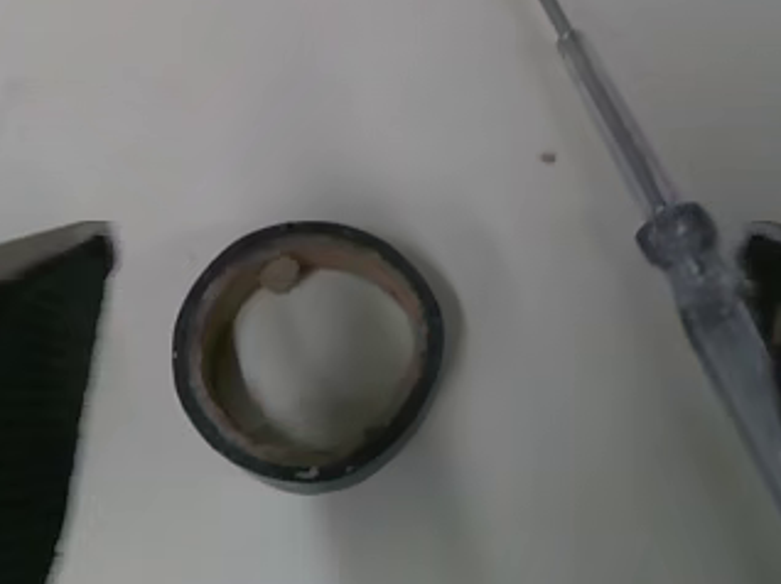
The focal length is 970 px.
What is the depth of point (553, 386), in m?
0.153
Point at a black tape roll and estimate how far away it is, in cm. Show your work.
Pixel: (271, 261)
Edges: (214, 447), (403, 258)
Apparent size = √((403 − 214)² + (447 − 258)²) = 267 px
Real size ≈ 4.2 cm
Distance from the camera = focal length × real size ÷ apparent size = 970 × 4.2 ÷ 267 = 15.3 cm
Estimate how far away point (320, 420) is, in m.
0.156
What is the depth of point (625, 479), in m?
0.144
